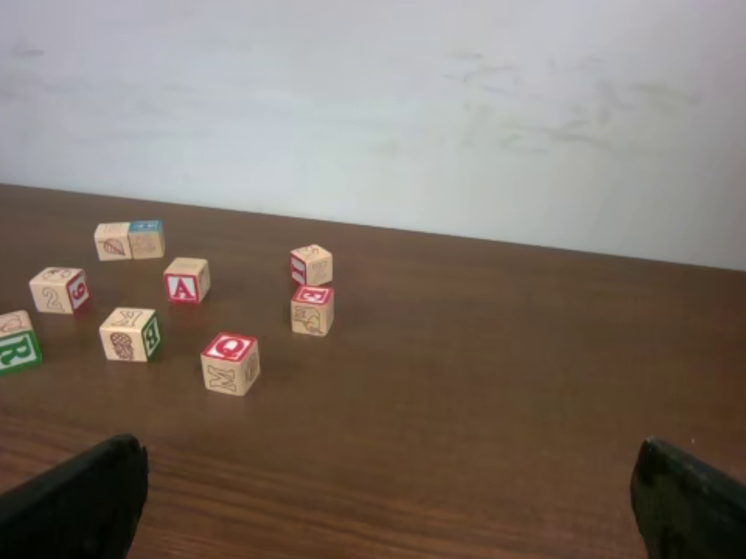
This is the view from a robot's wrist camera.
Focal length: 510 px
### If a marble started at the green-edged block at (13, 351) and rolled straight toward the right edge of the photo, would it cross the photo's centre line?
Yes.

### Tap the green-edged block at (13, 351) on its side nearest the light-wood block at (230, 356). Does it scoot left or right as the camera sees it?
Left.

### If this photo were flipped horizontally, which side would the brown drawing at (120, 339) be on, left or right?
Right.

